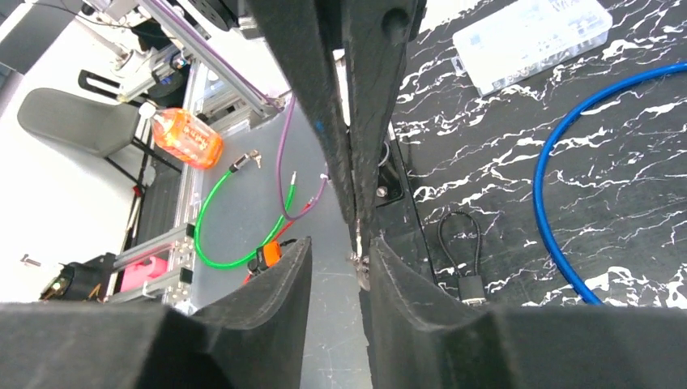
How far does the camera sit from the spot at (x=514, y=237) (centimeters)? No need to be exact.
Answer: 47
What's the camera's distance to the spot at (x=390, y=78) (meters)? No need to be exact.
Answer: 0.11
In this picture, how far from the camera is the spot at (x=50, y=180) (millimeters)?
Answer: 2044
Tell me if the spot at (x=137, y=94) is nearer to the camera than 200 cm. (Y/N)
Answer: Y
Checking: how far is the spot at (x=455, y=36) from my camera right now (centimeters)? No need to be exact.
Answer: 63
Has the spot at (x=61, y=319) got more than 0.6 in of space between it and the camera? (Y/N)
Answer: Y
